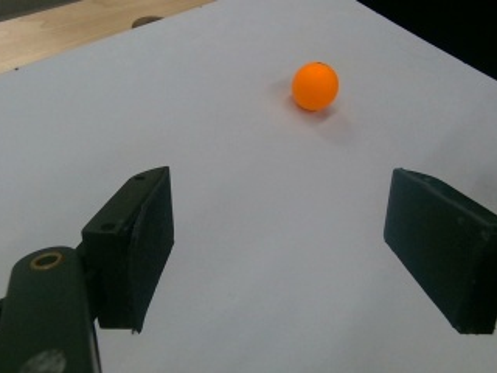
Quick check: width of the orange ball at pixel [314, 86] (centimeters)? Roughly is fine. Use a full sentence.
A grasp on the orange ball at pixel [314, 86] requires a jaw opening of about 4 cm.
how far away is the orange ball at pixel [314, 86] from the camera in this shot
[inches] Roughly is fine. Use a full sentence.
Looking through the camera, the orange ball at pixel [314, 86] is about 11 in away.
